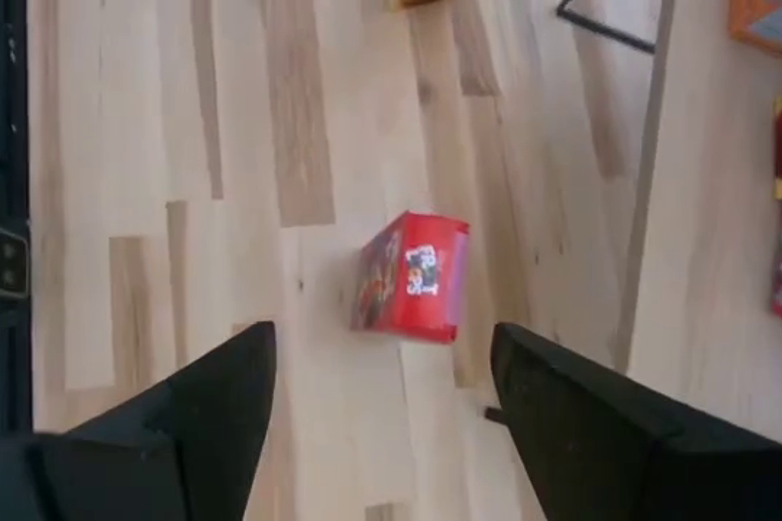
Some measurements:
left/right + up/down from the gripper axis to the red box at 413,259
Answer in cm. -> right 2.8 cm, down 3.4 cm
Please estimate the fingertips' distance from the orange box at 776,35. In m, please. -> around 0.369 m
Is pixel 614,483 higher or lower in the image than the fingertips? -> lower
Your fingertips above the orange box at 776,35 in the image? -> no
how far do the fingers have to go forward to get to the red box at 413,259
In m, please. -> around 0.149 m
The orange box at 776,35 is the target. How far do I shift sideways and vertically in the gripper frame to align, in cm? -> right 26.9 cm, up 8.8 cm
